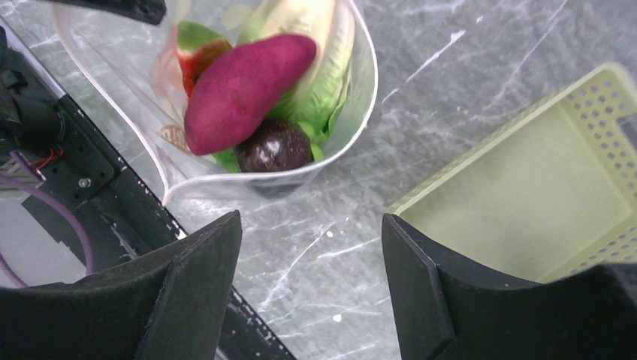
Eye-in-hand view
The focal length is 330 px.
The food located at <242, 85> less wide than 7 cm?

Yes

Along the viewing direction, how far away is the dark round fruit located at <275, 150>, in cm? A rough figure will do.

Its depth is about 23 cm.

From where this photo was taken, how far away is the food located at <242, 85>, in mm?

Around 205 mm.

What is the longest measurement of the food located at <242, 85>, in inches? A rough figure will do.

Looks like 4 in.

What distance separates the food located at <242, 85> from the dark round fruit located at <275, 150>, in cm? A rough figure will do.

Around 5 cm, point to point.

